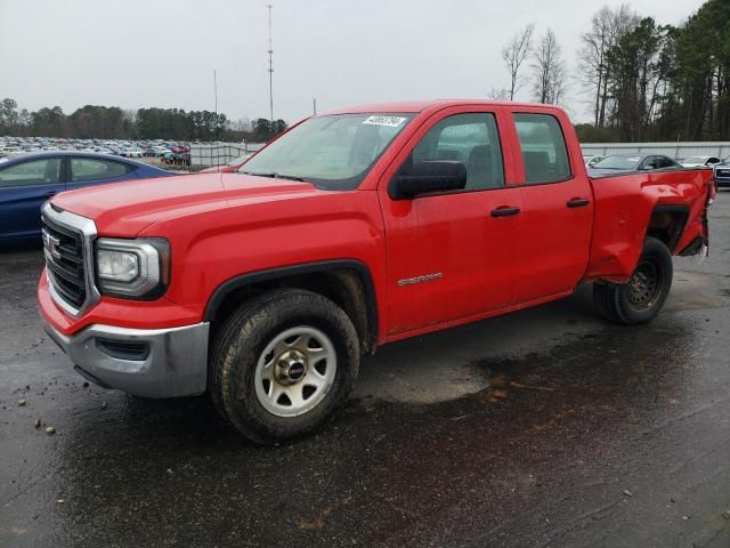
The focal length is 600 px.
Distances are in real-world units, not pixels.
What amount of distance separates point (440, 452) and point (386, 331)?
79 centimetres

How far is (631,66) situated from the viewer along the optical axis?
59969mm

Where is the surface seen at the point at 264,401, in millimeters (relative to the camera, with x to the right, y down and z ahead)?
(-533, 672, 3174)

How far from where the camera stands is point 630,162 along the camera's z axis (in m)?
17.4

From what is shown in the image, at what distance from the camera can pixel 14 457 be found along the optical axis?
316 centimetres

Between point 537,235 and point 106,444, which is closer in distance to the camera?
point 106,444

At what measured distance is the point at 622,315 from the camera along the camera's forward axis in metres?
5.46

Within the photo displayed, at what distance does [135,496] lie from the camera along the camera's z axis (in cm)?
285

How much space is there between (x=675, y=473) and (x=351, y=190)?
2.26 metres

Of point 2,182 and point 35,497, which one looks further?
point 2,182

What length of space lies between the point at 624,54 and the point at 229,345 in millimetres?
66801

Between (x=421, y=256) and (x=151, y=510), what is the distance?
6.52ft

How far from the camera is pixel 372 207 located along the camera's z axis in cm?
342

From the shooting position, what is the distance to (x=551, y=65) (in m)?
58.7

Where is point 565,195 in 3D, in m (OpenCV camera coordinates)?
(1.50, -0.59, 4.50)

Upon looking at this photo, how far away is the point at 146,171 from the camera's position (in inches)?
366

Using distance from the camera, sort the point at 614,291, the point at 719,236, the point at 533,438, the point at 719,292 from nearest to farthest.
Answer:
1. the point at 533,438
2. the point at 614,291
3. the point at 719,292
4. the point at 719,236

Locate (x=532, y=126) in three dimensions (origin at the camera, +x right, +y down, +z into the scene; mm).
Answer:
(1252, -1107, 4504)

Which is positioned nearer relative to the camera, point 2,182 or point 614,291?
point 614,291

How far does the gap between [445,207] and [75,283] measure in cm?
214

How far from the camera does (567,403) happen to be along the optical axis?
3.91 meters

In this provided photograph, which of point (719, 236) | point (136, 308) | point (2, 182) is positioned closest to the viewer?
point (136, 308)

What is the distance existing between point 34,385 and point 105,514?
1759 millimetres
